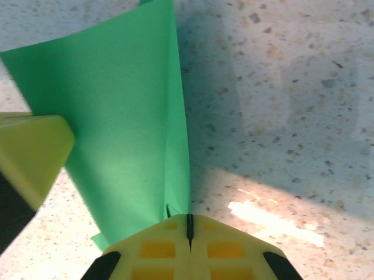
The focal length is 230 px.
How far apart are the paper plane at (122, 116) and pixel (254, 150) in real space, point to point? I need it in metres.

0.070 m

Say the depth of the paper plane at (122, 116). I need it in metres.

0.122 m

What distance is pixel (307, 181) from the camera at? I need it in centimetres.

10.1 cm

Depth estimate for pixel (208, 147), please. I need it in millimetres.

119 mm

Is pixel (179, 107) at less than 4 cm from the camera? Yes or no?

No

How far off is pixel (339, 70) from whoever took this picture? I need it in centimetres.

8.7 cm

